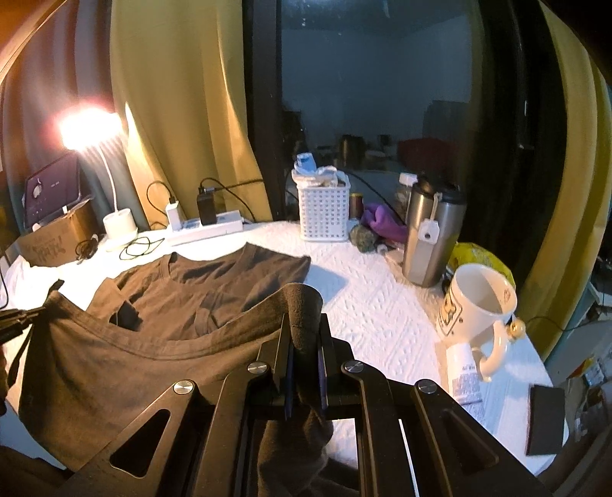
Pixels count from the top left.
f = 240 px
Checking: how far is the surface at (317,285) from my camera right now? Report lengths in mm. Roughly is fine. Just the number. 365
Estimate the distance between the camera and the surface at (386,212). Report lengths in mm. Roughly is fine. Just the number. 415
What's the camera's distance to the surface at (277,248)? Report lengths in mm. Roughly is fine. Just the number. 459
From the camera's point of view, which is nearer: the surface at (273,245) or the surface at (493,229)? surface at (273,245)
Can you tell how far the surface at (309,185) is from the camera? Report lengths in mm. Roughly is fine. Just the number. 409
